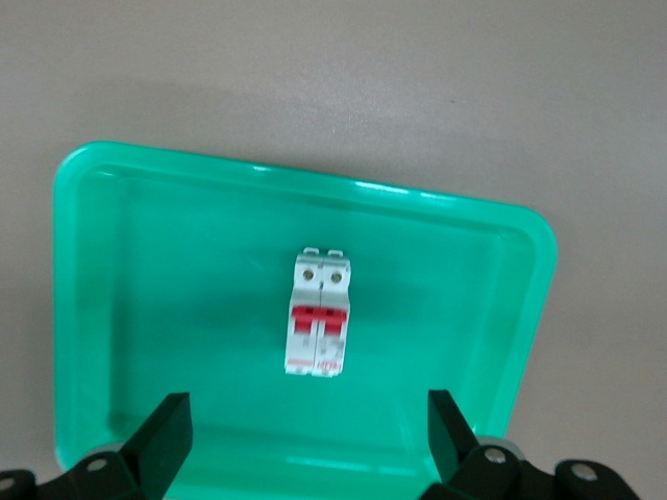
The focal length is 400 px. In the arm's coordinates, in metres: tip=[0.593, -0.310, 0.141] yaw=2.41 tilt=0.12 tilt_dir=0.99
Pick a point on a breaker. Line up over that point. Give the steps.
Breaker: pixel (319, 313)
Going straight down, the gripper lands at: (313, 326)
Error right in the picture: about 0.003 m
Error up in the picture: about 0.008 m
Picture right, in the arm's axes = (cos(yaw), sin(yaw)) = (cos(2.41), sin(2.41)) = (-0.744, 0.668)
Picture up, in the arm's axes = (-sin(yaw), cos(yaw)) = (-0.668, -0.744)
Move = error right * picture right + error up * picture up = 0.003 * (-0.744, 0.668) + 0.008 * (-0.668, -0.744) = (-0.008, -0.004) m
Target = tip + move = (0.593, -0.310) + (-0.008, -0.004) = (0.585, -0.314) m
Length of the move = sqrt((-0.008)^2 + (-0.004)^2) = 0.009 m
Lined up before moving (within 0.02 m)? 0.009 < 0.02, so yes
